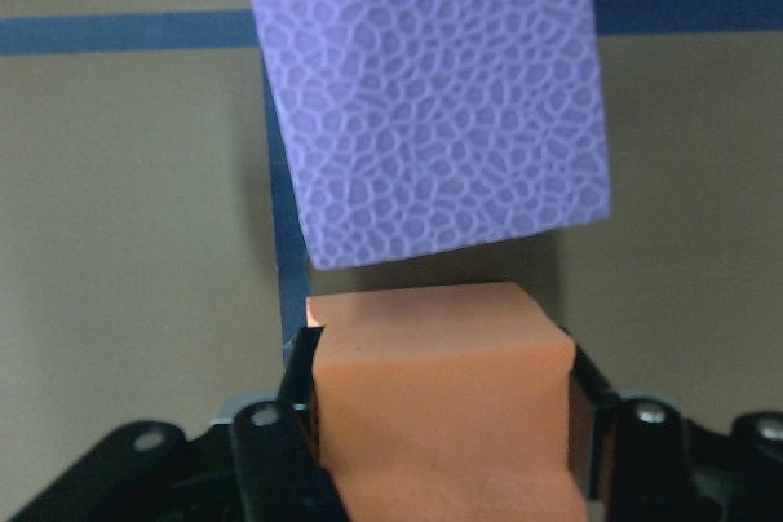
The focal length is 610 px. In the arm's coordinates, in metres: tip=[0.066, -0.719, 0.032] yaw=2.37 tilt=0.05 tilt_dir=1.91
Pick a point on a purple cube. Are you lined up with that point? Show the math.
Purple cube: at (433, 83)
Going straight down, the gripper lands at: (435, 356)
Offset right in the picture ~ -0.004 m
Offset up in the picture ~ 0.071 m
Picture right, in the arm's axes = (cos(yaw), sin(yaw)) = (cos(2.37), sin(2.37)) = (-0.717, 0.697)
Picture up, in the arm's axes = (-sin(yaw), cos(yaw)) = (-0.697, -0.717)
Move = offset right * picture right + offset up * picture up = -0.004 * (-0.717, 0.697) + 0.071 * (-0.697, -0.717) = (-0.047, -0.054) m
Goal = tip + move = (0.066, -0.719) + (-0.047, -0.054) = (0.019, -0.773) m
Distance to move = sqrt((-0.047)**2 + (-0.054)**2) = 0.072 m
Lined up (within 0.02 m)? 0.072 >= 0.02, so no
